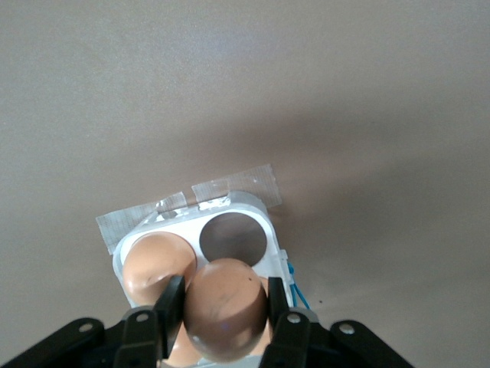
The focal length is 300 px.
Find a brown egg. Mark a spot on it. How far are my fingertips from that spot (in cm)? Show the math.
Where the fingertips would meet: at (227, 293), depth ≈ 16.4 cm
Brown egg: at (161, 254), depth ≈ 16.0 cm
Ahead = object depth − fingertip depth = 16.0 − 16.4 = -0.4 cm
Right of the fingertips ≈ -3.5 cm
Down from the fingertips ≈ -2.2 cm
Total distance = √(ahead² + right² + down²) = √((-0.4)² + (-3.5)² + (-2.2)²) = 4.2 cm
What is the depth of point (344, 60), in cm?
18.3
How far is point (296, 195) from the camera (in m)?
0.206
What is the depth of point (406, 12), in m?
0.177
